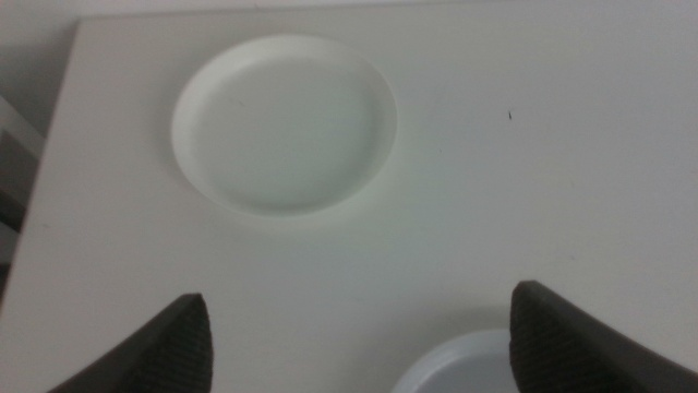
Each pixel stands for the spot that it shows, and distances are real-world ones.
Find the distance between the spot at (326,144) and the spot at (621,23).
31.5 centimeters
Can you tell me which is farther away, the spot at (225,175) or the spot at (467,45)?
The spot at (467,45)
What is the distance between the camera and the spot at (97,111)?
43.7 centimeters
